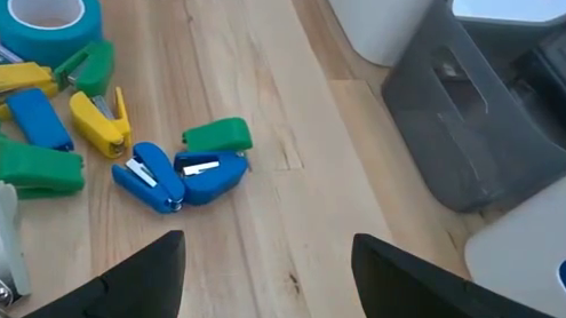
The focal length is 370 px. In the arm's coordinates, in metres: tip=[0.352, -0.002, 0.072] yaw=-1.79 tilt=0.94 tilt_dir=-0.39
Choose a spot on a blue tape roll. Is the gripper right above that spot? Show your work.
Blue tape roll: pixel (45, 6)
Where the gripper would land: (215, 313)
Error right in the picture ≈ -0.122 m
Error up in the picture ≈ 0.182 m
Picture right, in the arm's axes = (cos(yaw), sin(yaw)) = (cos(-1.79), sin(-1.79)) = (-0.217, -0.976)
Picture up, in the arm's axes = (-sin(yaw), cos(yaw)) = (0.976, -0.217)
Move = error right × picture right + error up × picture up = -0.122 × (-0.217, -0.976) + 0.182 × (0.976, -0.217) = (0.204, 0.080) m
New position = tip + move = (0.352, -0.002) + (0.204, 0.080) = (0.556, 0.078) m
Distance to move = √(0.204² + 0.080²) = 0.219 m
Lined up (within 0.02 m)? 0.219 ≥ 0.02, so no
